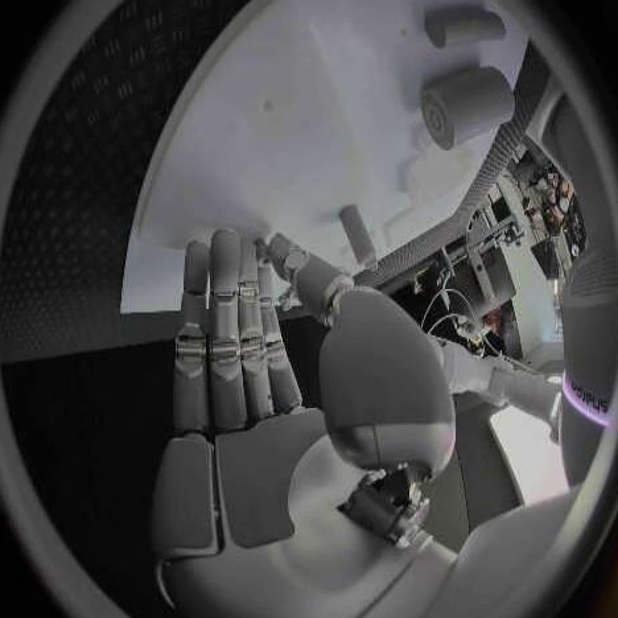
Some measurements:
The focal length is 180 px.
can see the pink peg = no
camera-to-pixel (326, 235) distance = 0.164 m
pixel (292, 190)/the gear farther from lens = gear not found
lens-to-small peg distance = 0.124 m
